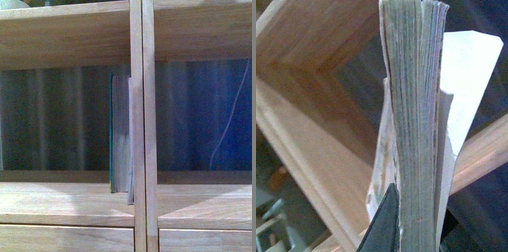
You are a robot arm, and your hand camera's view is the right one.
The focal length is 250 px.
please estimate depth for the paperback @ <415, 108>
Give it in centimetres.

Maybe 7cm.

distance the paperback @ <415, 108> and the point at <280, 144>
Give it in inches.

Straight line: 12in.

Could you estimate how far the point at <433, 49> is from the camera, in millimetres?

It's roughly 69mm from the lens.

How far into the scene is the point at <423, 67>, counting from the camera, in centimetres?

Around 7cm.

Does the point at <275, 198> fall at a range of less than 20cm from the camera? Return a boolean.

False

